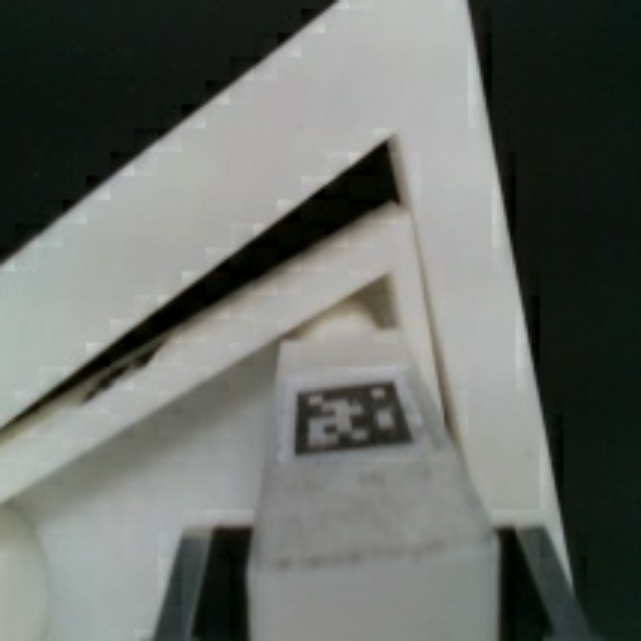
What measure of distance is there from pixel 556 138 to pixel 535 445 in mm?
52

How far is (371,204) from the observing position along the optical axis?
0.136 m

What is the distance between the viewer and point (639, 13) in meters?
0.132

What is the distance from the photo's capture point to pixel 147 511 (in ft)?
0.482

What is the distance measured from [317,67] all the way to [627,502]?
131 mm

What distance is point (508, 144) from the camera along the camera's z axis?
0.137m

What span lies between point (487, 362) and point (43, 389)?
112 mm

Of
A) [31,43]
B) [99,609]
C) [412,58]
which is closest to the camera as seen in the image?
[412,58]

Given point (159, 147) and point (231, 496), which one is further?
point (231, 496)

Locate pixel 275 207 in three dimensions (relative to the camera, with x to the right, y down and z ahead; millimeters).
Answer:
(-11, -15, 112)

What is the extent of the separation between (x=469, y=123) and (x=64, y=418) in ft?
0.352

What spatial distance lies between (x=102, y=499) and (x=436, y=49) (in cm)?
12.3

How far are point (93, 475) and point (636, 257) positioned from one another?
0.561 ft

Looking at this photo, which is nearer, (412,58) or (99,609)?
(412,58)

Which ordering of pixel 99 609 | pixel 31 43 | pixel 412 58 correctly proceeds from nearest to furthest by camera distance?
pixel 412 58, pixel 31 43, pixel 99 609

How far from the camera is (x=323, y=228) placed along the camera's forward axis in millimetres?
138

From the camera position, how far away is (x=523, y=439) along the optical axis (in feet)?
0.399

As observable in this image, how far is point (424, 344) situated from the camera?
0.117m

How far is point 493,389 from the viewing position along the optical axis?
12.0cm

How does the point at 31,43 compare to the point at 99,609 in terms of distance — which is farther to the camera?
the point at 99,609

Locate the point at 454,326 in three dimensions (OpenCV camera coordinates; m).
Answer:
(0.034, 0.001, 0.117)

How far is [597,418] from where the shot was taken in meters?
0.150

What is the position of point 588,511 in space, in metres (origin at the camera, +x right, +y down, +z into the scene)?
(0.089, 0.035, 0.155)
